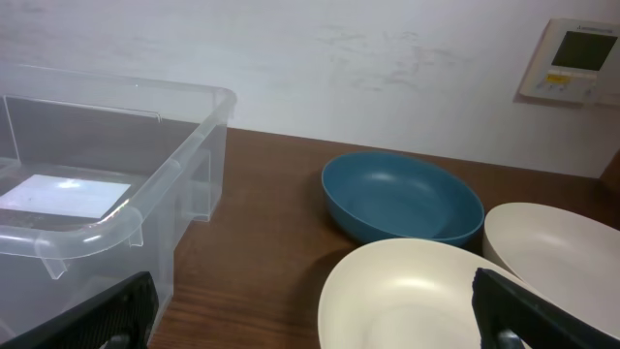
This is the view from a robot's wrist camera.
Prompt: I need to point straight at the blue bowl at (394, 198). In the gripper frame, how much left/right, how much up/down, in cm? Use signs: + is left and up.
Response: [-12.0, -14.2]

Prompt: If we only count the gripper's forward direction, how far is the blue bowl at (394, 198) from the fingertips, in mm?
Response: 313

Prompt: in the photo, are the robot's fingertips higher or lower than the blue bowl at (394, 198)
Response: lower

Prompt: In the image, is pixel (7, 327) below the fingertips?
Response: yes

